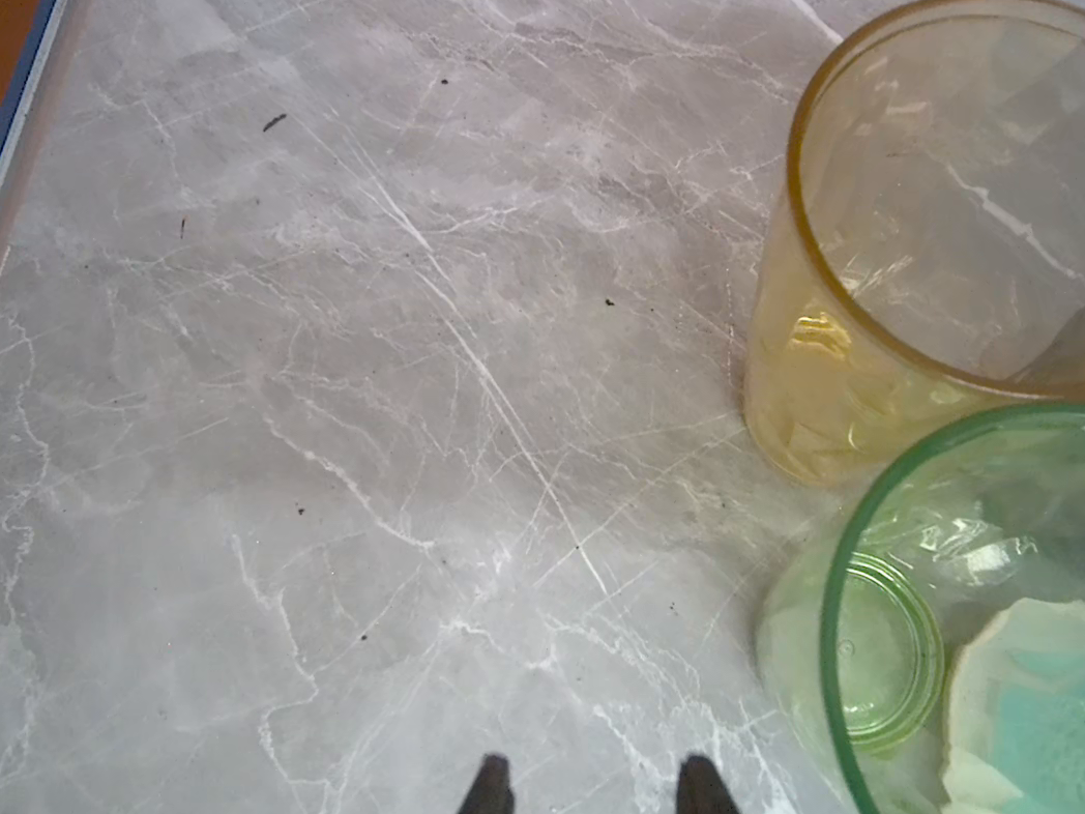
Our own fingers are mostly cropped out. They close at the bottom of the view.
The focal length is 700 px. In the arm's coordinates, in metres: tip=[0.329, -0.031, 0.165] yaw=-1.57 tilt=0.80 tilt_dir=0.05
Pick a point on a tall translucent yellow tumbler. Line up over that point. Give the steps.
Tall translucent yellow tumbler: pixel (1059, 131)
Where the gripper would land: (609, 714)
Offset right in the picture ~ 0.105 m
Offset up in the picture ~ 0.122 m
Picture right, in the arm's axes = (cos(yaw), sin(yaw)) = (cos(-1.57), sin(-1.57)) = (0.001, -1.000)
Picture up, in the arm's axes = (-sin(yaw), cos(yaw)) = (1.000, 0.001)
Move = offset right * picture right + offset up * picture up = 0.105 * (0.001, -1.000) + 0.122 * (1.000, 0.001) = (0.122, -0.105) m
Target = tip + move = (0.329, -0.031) + (0.122, -0.105) = (0.451, -0.136) m
Length of the move = sqrt(0.122**2 + (-0.105)**2) = 0.161 m
Lined up before the move (within 0.02 m)? 0.161 >= 0.02, so no
